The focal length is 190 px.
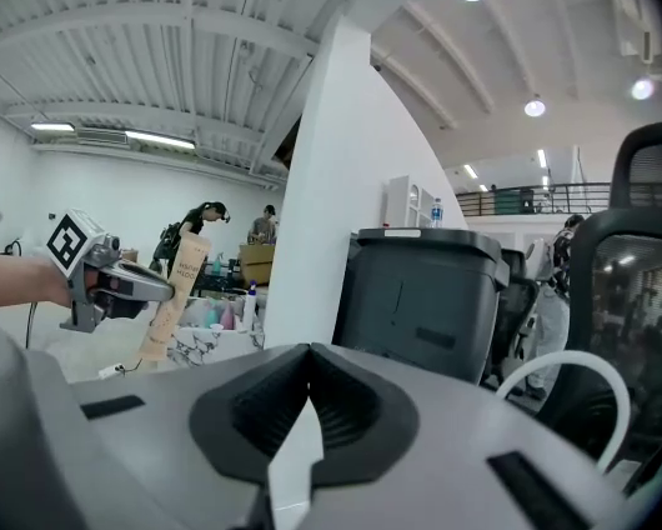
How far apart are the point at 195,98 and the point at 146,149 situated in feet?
8.245

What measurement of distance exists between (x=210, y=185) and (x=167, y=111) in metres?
1.788

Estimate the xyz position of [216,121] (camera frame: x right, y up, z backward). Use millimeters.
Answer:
(-1655, 2129, -2041)

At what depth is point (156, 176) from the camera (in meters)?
2.768

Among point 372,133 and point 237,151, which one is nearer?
point 372,133

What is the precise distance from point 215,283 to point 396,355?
157.3 centimetres

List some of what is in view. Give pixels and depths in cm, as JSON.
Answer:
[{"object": "tube", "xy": [179, 298], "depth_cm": 22.1}]

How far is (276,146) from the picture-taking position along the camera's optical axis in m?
2.394

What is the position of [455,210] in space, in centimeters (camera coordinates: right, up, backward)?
(222.5, 92.2, -301.2)

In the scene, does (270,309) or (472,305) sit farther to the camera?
(270,309)

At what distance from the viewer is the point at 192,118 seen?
175.7cm

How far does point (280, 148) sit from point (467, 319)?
304.1cm

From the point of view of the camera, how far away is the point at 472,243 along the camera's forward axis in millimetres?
459

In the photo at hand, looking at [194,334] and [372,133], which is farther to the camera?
[372,133]

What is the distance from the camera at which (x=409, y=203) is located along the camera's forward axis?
6.094 ft

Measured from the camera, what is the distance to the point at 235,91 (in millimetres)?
1547

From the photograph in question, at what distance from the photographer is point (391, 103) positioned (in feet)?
6.599

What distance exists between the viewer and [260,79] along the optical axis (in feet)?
4.520
